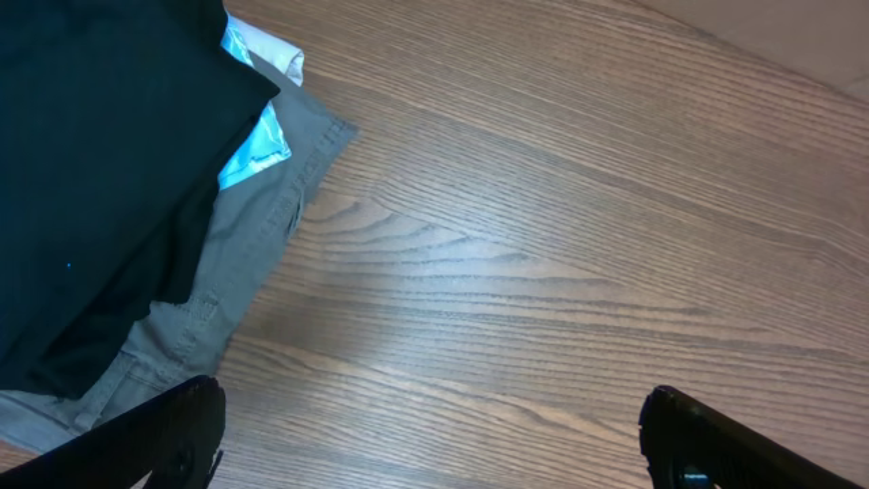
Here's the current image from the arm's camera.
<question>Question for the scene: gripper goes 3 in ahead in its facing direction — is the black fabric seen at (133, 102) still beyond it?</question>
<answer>Yes</answer>
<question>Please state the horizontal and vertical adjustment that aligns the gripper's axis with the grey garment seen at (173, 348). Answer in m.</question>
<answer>0.159 m left and 0.100 m down</answer>
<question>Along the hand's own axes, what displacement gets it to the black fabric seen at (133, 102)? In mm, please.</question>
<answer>146 mm left, 41 mm up and 149 mm forward</answer>
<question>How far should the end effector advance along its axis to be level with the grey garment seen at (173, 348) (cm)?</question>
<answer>13.9 cm</answer>
